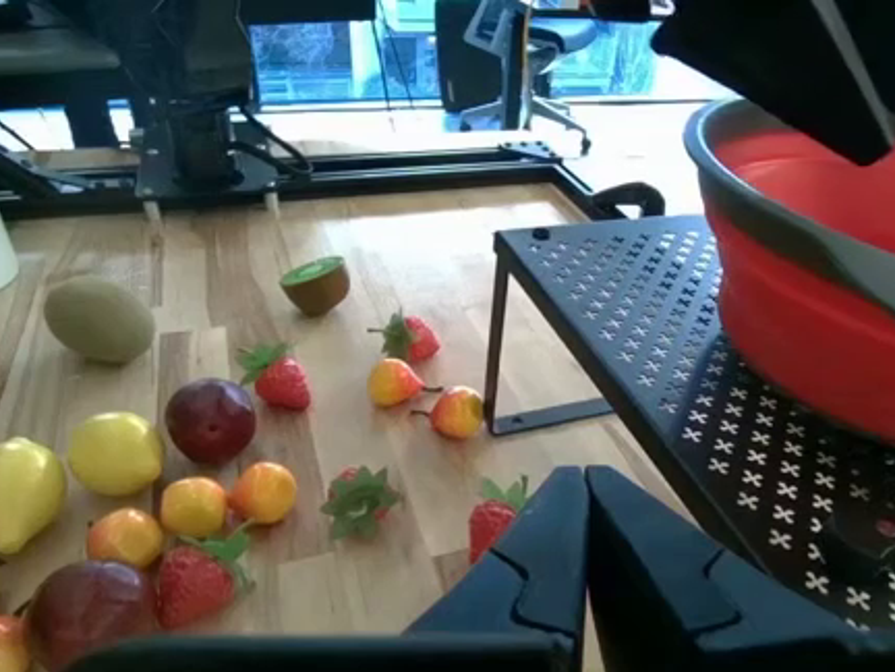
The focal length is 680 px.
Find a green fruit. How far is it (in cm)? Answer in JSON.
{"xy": [98, 320], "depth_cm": 43.0}
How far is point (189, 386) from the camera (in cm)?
37.6
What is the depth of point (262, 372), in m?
0.426
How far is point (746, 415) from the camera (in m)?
0.245
